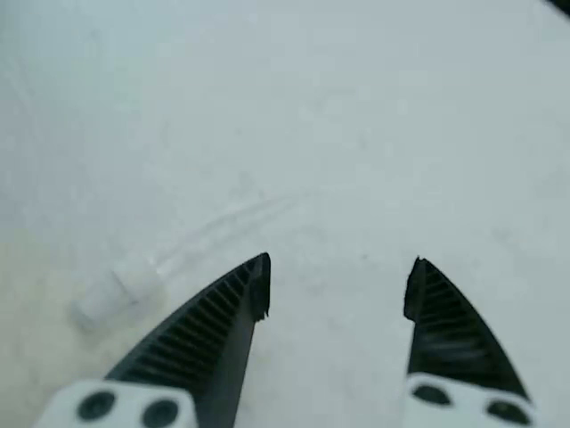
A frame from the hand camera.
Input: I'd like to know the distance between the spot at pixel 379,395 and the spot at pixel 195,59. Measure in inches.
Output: 10.3 inches
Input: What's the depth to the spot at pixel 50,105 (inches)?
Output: 10.9 inches
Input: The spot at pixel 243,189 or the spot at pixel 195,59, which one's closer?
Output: the spot at pixel 243,189
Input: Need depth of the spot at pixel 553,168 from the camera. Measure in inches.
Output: 10.7 inches
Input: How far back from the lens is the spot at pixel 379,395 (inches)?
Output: 7.6 inches
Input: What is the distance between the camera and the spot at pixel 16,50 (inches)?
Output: 12.0 inches
